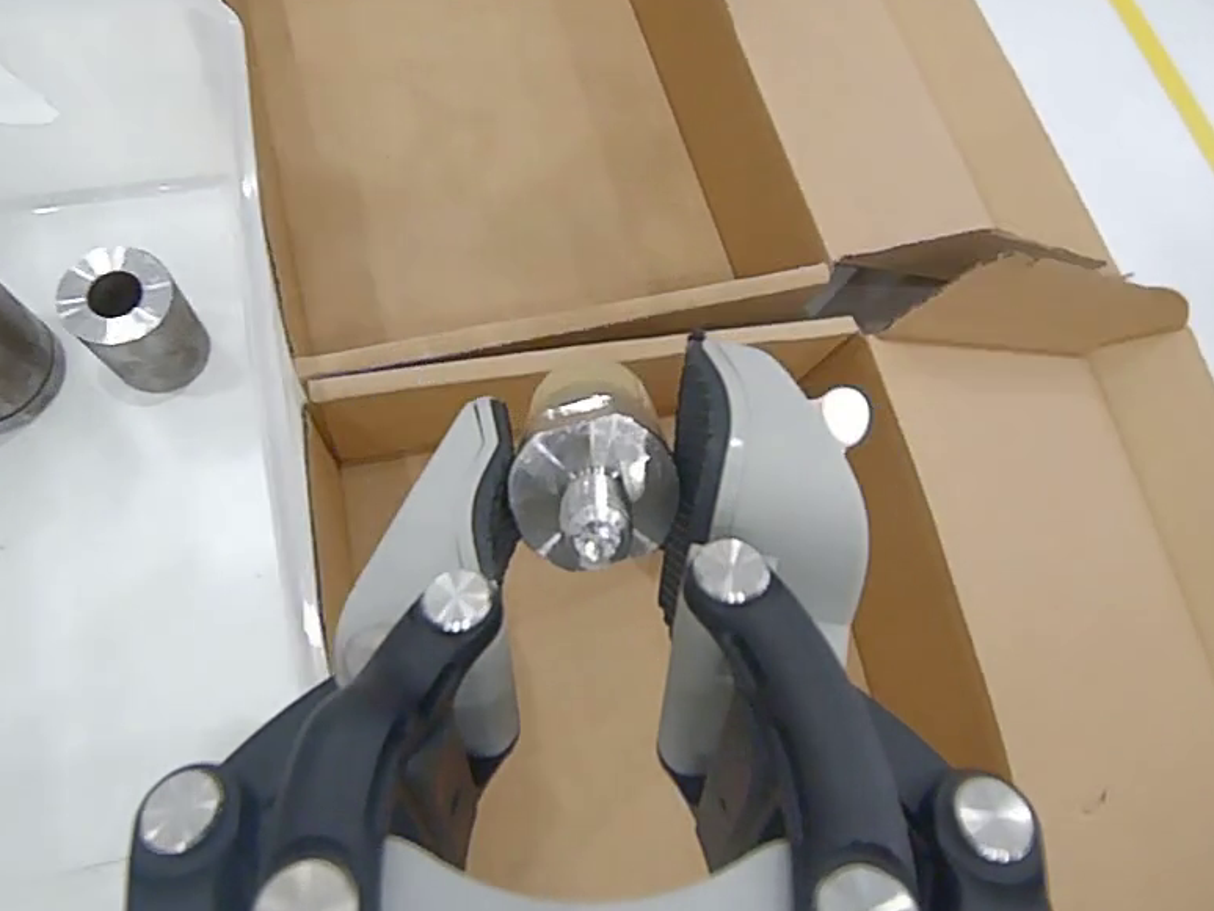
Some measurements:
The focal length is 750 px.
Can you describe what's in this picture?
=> A two-fingered robot gripper holds a shiny metal part over an open cardboard box, with more metal cylinders in a whitish, clear-edged bin on the left.
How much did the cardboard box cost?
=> I can't tell the price of the cardboard box from this photo.
Measure the width of the small metal cylinder at pixel (132, 320) from the image. (in mm) A rough figure will do. Digits only.
=> 37
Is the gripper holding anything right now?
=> Yes, it has a round metal part with a thin stub sticking out of its end between its fingers.
